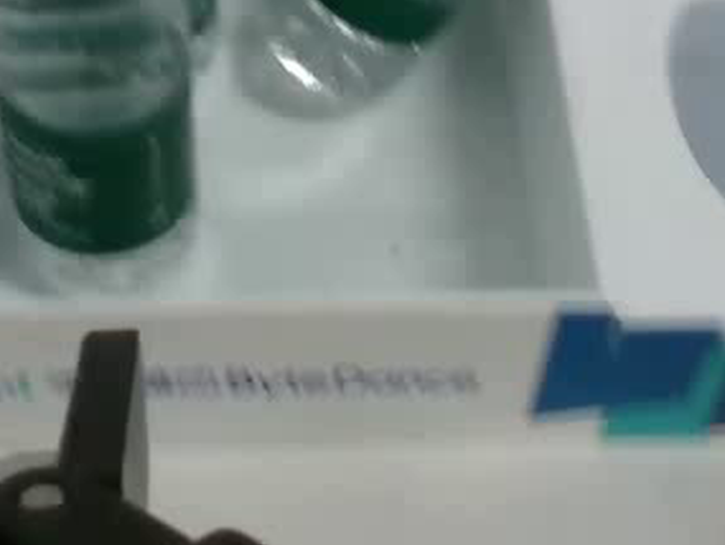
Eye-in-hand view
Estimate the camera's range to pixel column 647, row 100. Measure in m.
0.478 m or so.
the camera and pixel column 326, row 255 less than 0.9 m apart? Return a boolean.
True
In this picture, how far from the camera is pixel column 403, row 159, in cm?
Its depth is about 55.4 cm.
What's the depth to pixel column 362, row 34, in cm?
It's 52.4 cm away.
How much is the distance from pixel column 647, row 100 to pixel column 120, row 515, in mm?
Looks like 369 mm.
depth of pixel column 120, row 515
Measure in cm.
Around 13.4 cm.
